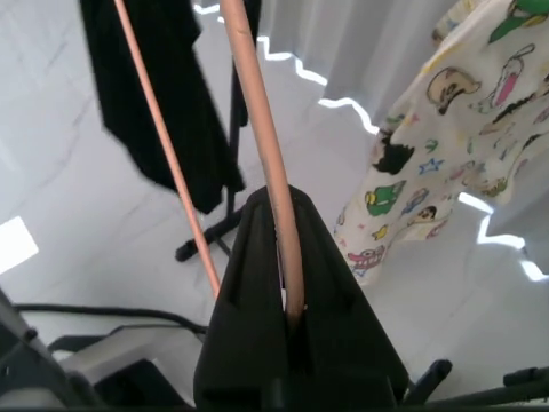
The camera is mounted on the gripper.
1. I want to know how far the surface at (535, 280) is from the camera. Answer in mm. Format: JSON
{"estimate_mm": 1216}
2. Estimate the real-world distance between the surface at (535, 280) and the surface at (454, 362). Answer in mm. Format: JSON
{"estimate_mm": 393}
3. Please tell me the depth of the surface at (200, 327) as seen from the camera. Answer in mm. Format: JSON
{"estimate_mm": 1007}
